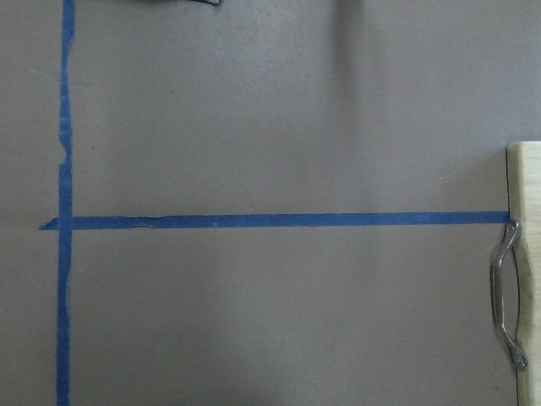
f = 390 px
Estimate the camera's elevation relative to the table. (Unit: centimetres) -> 30.9 cm
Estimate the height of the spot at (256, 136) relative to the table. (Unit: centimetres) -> 0.0 cm
